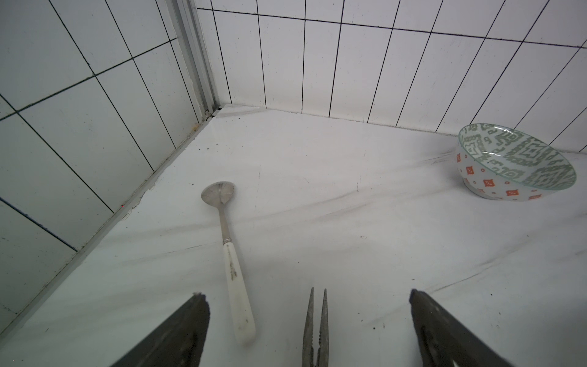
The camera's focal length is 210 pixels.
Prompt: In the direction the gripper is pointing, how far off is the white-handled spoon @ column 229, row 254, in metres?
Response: 0.086

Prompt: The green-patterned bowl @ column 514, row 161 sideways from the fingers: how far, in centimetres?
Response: 29.0 right

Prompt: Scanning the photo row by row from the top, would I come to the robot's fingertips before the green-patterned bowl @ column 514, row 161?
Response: no

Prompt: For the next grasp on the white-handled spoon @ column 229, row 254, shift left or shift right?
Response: left

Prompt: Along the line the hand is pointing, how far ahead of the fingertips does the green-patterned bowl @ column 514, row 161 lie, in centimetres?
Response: 20.3

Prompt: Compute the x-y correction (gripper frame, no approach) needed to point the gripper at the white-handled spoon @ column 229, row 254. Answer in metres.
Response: 0.072 left and 0.058 down

